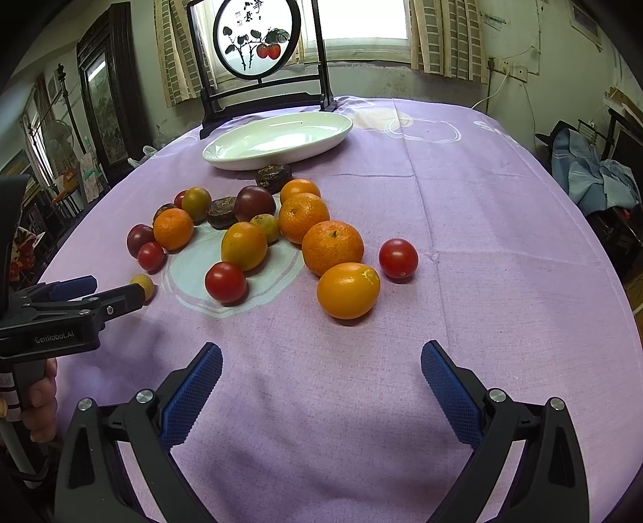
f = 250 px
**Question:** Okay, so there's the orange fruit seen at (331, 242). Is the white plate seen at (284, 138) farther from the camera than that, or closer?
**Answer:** farther

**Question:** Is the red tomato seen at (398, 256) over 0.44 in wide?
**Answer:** yep

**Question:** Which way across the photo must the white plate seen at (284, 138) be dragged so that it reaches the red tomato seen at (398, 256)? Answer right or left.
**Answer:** right

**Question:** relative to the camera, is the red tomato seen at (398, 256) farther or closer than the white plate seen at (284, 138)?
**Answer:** closer

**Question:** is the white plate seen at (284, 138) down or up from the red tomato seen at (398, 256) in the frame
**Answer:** up

